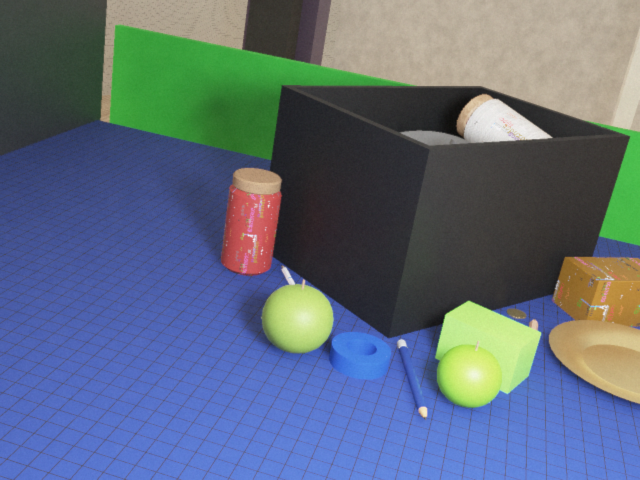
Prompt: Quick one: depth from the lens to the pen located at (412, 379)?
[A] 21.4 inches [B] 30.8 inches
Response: B

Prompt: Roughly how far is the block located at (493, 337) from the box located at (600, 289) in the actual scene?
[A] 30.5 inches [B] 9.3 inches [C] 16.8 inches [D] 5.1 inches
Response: B

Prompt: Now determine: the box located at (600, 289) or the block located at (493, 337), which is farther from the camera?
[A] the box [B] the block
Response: A

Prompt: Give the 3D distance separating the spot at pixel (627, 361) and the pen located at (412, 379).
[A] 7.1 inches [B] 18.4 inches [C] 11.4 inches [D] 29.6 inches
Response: C

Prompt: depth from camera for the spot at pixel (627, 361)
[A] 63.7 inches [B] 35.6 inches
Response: B

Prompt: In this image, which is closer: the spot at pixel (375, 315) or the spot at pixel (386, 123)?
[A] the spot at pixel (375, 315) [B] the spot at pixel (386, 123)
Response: A

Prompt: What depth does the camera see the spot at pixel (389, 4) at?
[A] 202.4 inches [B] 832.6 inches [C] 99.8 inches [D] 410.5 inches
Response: A

